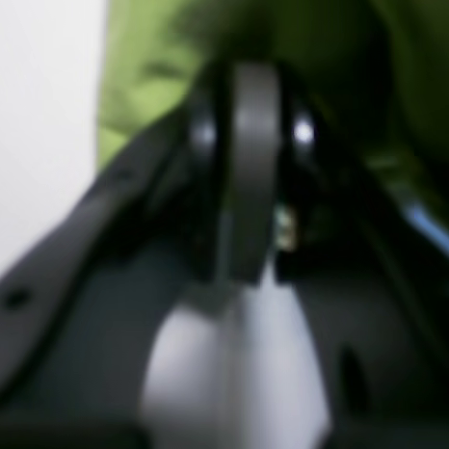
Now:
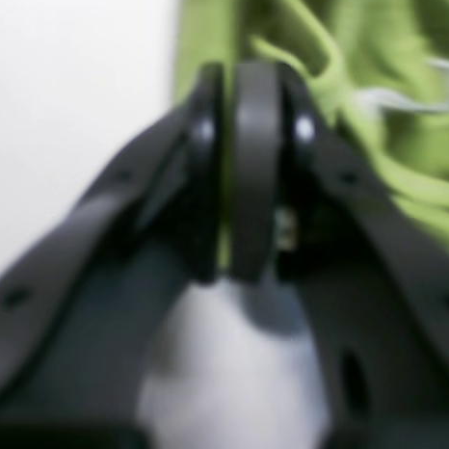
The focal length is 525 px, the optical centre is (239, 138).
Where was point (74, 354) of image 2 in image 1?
on the gripper
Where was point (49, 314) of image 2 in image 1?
on the gripper
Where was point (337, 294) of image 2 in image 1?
on the gripper
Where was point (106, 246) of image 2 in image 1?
on the gripper
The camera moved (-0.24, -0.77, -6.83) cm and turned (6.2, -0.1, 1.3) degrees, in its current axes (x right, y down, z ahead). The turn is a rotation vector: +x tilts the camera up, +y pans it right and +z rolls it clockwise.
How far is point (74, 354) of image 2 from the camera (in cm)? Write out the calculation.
In image 1: it moves with the camera, so can't triangulate
Depth by eye ≈ 6.2 cm
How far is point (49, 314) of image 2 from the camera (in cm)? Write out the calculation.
In image 1: it moves with the camera, so can't triangulate
Depth by eye ≈ 5.9 cm
